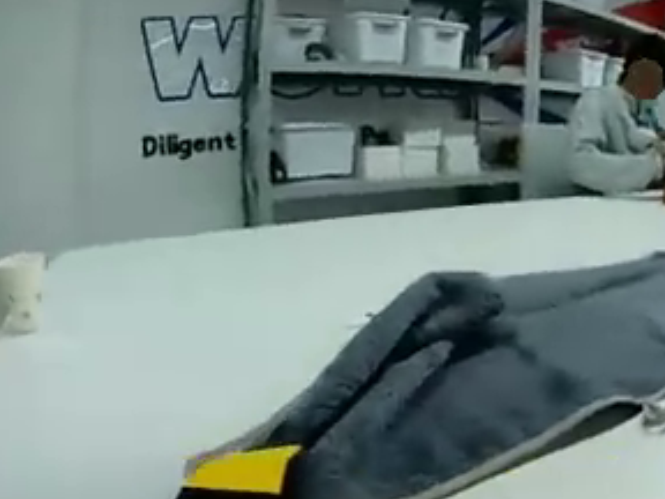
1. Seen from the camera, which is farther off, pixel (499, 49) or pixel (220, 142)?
pixel (499, 49)
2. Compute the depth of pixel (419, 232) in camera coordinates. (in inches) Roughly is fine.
38 in
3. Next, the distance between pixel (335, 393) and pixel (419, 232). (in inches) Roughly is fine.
27 in
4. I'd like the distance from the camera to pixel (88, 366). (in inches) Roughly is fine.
18 in
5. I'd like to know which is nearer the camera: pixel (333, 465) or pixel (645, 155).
pixel (333, 465)
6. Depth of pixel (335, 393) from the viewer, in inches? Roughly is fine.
12 in
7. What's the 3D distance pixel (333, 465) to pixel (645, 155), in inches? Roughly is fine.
61 in
